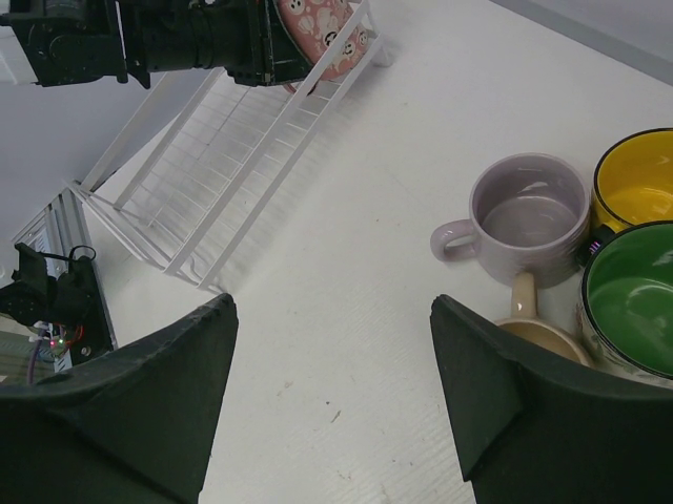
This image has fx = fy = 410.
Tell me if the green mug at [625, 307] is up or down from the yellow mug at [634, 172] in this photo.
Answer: down
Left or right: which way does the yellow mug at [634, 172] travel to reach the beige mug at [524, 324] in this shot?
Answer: left
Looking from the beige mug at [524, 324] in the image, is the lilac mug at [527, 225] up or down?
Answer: up
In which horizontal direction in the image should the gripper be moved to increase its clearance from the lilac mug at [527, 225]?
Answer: left
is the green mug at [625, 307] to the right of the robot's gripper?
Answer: yes
